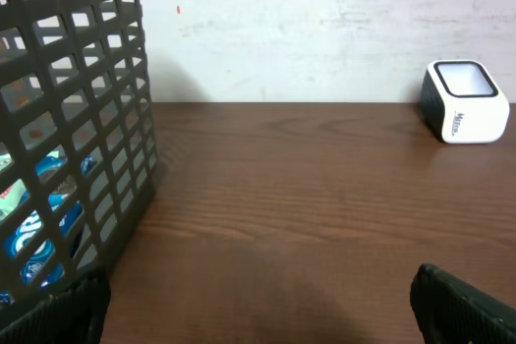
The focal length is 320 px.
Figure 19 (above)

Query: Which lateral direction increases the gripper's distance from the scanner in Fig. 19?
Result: Left.
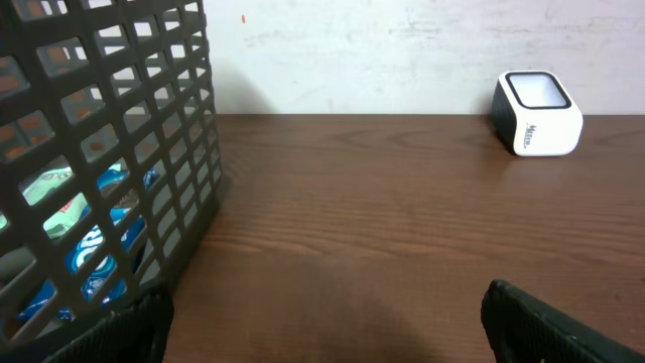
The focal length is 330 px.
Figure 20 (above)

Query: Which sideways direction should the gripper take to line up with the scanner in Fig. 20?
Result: Right.
